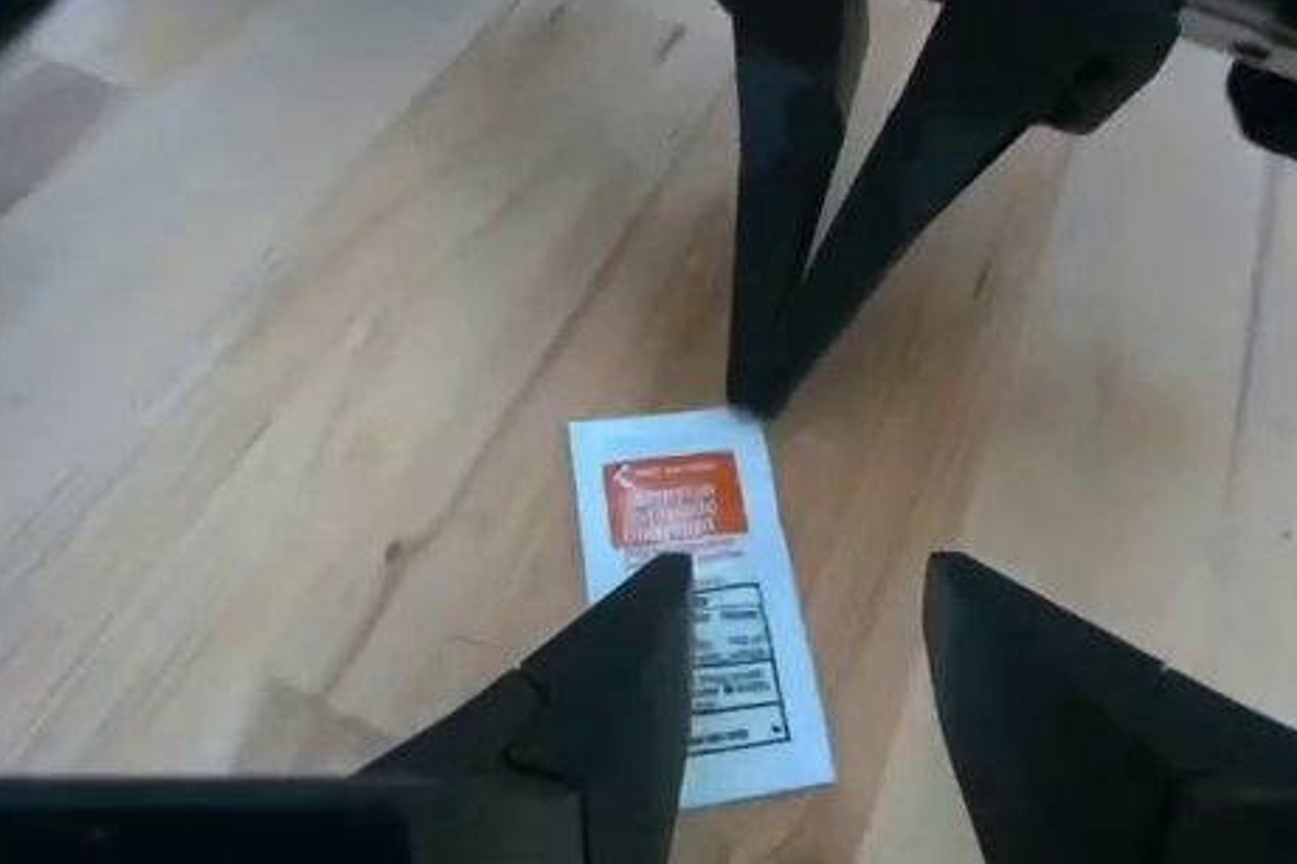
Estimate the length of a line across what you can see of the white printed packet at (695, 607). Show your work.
Real span ~ 6.4 cm
Opposite edges: (655, 417), (735, 797)
Apparent span = sqrt((735 - 655)**2 + (797 - 417)**2) = 388 px
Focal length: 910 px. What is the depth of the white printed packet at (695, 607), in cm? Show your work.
Distance from the camera = focal length * real span / apparent span = 910 * 6.4 / 388 = 15.0 cm
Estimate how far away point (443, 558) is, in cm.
14.2
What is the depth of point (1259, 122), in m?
0.171
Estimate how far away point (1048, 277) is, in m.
0.189
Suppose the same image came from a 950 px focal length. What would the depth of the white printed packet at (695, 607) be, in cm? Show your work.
Distance from the camera = focal length * real span / apparent span = 950 * 6.4 / 388 = 15.7 cm
